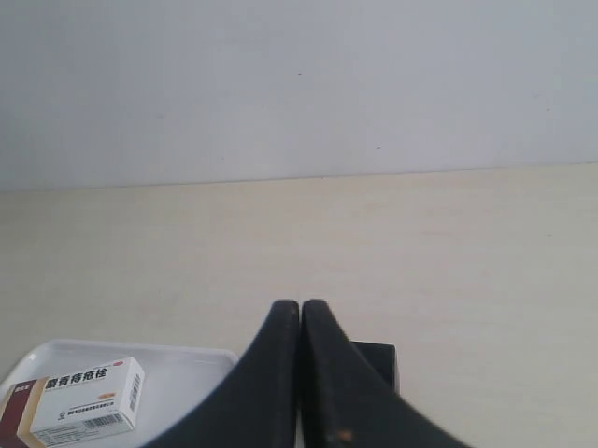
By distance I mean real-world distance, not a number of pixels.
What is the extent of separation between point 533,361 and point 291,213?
327 millimetres

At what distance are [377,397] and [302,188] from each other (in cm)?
58.3

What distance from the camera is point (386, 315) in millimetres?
451

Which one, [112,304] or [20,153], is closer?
[112,304]

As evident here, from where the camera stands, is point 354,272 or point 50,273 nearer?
point 354,272

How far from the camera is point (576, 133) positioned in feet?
1.81

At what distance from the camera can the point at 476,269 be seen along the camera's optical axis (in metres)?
0.47

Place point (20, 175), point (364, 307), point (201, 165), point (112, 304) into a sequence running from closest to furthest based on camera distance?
point (364, 307)
point (112, 304)
point (201, 165)
point (20, 175)

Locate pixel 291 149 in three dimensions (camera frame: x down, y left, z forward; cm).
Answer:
(-8.0, 0.8, 64.4)

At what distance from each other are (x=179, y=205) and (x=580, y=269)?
1.672 ft

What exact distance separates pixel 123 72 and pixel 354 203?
350mm

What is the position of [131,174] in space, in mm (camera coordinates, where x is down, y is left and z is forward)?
(-52, 265, 736)

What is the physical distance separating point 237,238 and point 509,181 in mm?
347

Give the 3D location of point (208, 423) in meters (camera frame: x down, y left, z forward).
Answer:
(0.031, 0.013, 0.066)

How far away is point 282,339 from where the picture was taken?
94 millimetres

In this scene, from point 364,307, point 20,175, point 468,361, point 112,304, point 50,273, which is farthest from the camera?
point 20,175

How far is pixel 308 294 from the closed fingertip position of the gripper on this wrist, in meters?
0.38

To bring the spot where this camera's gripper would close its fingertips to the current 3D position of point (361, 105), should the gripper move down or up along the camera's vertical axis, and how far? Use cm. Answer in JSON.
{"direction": "up", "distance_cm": 16.0}

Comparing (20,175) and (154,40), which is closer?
(154,40)

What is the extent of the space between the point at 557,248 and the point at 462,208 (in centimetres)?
11.0

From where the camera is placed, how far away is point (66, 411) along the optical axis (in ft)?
1.27

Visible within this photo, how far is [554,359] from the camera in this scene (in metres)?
0.38

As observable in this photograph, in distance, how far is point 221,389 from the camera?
0.08 m

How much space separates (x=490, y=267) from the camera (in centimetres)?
47.1

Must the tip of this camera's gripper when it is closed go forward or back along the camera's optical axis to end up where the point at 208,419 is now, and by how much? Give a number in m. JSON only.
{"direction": "back", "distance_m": 0.053}

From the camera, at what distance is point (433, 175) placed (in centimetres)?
61.5

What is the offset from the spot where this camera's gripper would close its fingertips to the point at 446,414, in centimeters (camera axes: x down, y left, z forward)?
(13.1, -11.7, 24.3)
